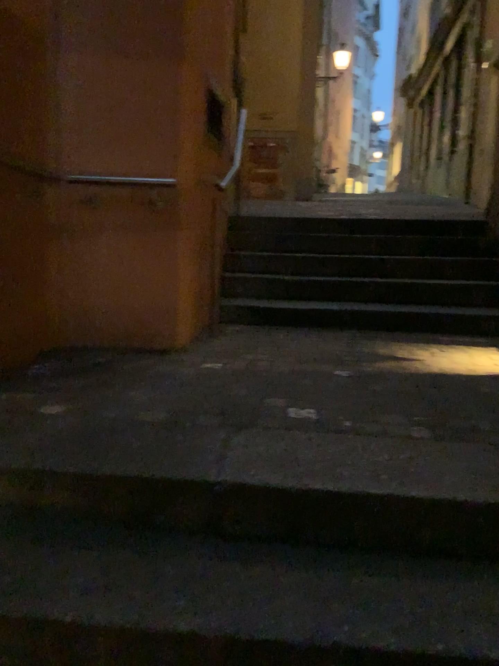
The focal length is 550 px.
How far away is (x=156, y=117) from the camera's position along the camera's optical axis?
2.65 meters

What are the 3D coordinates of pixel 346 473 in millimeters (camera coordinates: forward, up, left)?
(1506, -402, -264)

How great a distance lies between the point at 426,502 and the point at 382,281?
2.71m

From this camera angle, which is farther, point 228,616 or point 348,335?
point 348,335

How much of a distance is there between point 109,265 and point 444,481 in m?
1.90

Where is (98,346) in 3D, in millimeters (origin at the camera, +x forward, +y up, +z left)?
(2805, -103, 759)

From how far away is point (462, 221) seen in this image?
4871 mm

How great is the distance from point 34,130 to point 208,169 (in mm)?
1105

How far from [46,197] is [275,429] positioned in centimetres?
167

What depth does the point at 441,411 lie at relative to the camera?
2021 mm

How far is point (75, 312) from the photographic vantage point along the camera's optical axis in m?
2.77

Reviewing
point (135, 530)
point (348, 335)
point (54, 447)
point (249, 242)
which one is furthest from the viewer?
point (249, 242)

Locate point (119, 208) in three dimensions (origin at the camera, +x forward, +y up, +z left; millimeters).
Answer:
(2709, 575, 631)

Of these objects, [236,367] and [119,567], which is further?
[236,367]

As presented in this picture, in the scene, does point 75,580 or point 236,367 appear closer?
point 75,580

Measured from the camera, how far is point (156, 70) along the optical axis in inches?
103

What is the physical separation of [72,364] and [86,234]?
656mm

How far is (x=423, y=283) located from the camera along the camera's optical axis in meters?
3.99

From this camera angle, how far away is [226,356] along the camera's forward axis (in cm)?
273

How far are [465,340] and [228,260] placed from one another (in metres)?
1.80

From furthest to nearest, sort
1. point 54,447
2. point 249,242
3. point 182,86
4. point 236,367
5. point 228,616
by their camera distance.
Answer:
point 249,242 > point 182,86 > point 236,367 > point 54,447 > point 228,616

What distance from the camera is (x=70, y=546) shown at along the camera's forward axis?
54.7 inches

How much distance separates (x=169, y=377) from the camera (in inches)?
92.3
